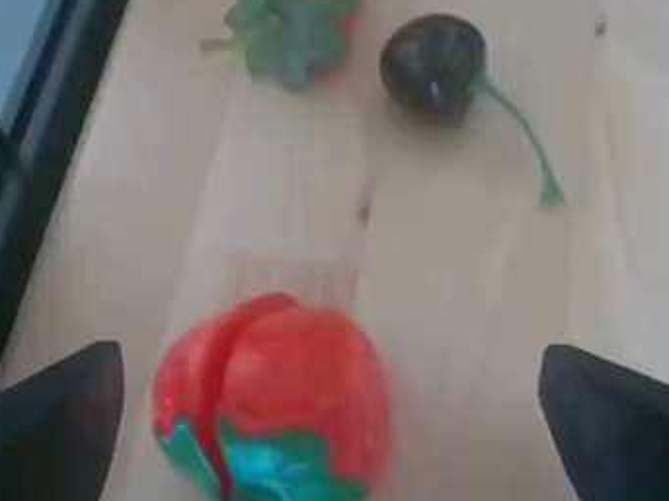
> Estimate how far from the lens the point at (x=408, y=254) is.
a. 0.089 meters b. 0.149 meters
b
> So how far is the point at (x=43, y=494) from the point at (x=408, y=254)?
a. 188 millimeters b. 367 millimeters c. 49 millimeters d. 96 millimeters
d
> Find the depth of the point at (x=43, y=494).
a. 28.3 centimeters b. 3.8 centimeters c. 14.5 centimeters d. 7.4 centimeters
d
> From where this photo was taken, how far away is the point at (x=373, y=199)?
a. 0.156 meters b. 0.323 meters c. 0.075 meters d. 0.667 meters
a
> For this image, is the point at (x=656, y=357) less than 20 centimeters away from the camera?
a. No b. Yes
b
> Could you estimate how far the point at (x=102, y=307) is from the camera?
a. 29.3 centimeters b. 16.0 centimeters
b
